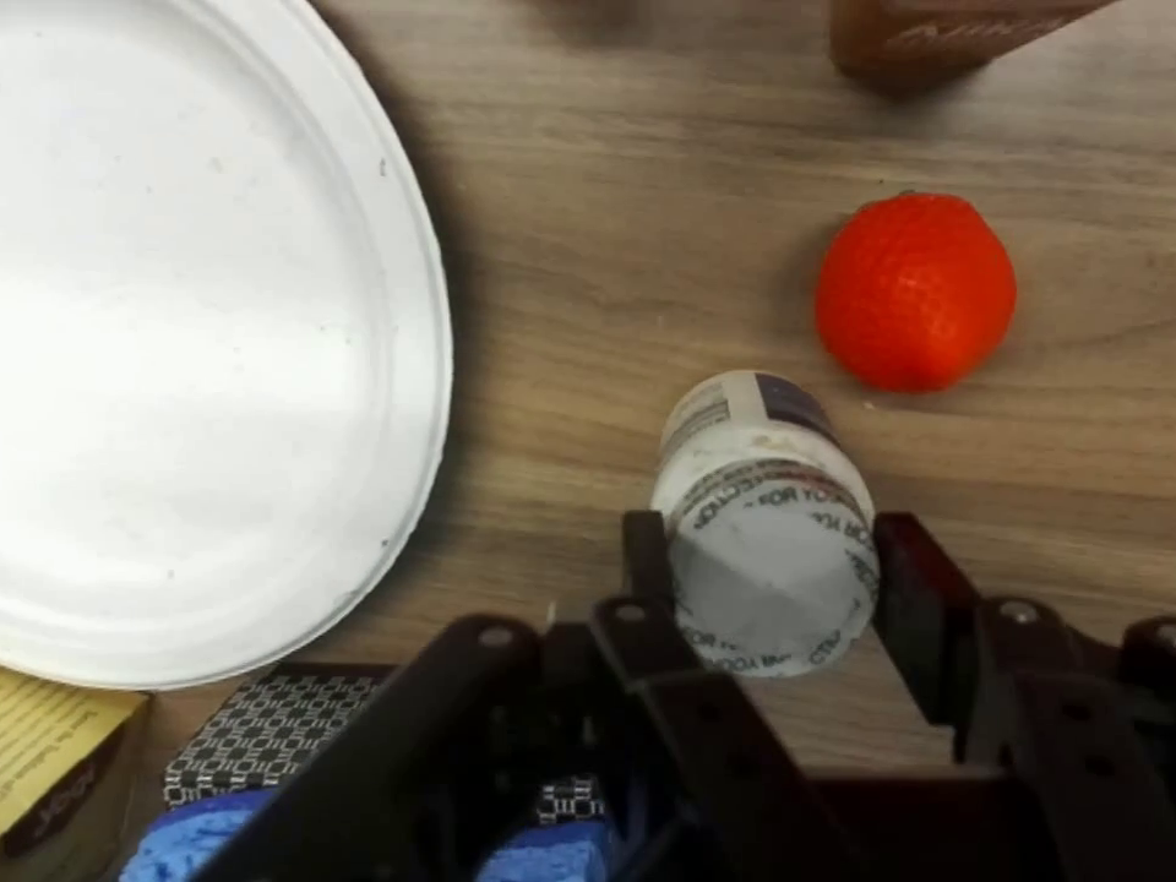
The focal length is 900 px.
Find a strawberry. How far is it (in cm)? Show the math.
Pixel: (915, 294)
Endpoints: (850, 218), (975, 368)
Size in the image = sqrt((975 - 850)^2 + (368 - 218)^2) = 195 px
Real size ≈ 4.3 cm
Distance from the camera = focal length * real size / size in the image = 900 * 4.3 / 195 = 19.8 cm
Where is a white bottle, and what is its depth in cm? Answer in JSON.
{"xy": [763, 483], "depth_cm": 16.0}
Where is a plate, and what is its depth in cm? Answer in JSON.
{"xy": [104, 343], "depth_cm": 25.6}
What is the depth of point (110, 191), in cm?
24.4
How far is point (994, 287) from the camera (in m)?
0.191
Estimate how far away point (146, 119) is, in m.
0.237
